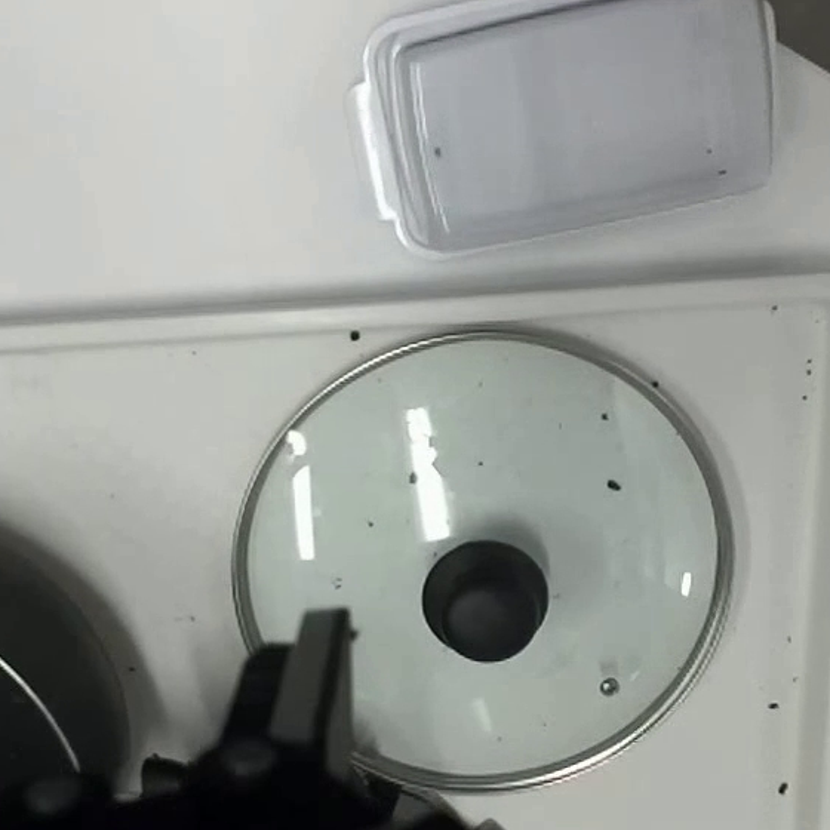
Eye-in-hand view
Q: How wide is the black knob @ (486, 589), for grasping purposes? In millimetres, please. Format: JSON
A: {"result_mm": 56}
